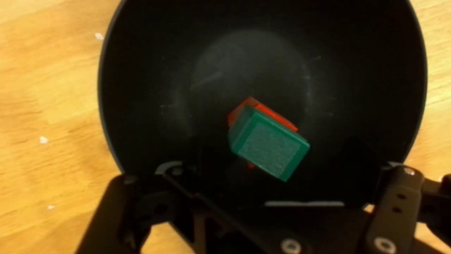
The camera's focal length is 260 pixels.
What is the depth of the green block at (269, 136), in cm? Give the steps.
True size ≈ 2.6 cm
Edge pixels: (253, 164), (279, 122)
Size in pixels = √((279 - 253)² + (164 - 122)²) = 49 px
Depth = focal length × true size / size in pixels = 260 × 2.6 / 49 = 13.8 cm
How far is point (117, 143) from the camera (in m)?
0.148
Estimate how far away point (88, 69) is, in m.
0.192
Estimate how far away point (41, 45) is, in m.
0.188
